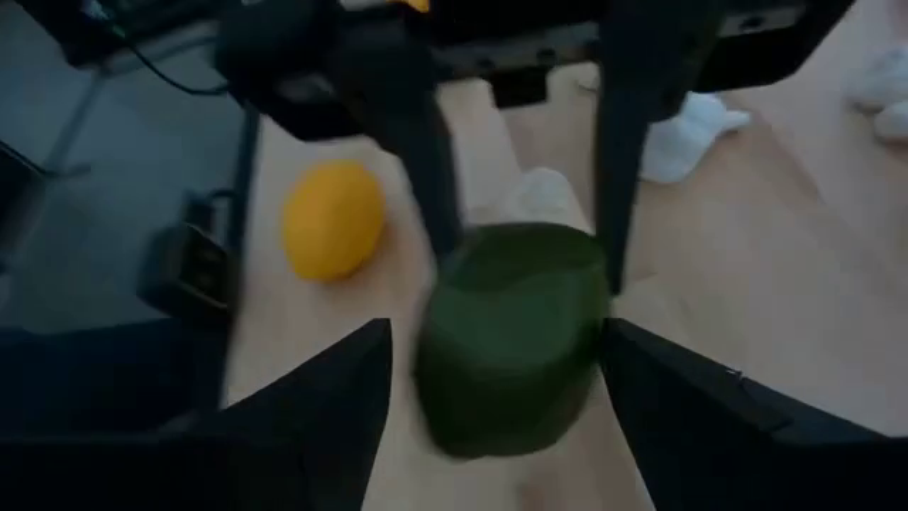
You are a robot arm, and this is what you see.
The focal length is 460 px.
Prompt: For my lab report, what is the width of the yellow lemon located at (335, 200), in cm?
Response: Roughly 5.7 cm

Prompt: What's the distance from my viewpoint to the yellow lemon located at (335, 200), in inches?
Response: Roughly 10.1 in

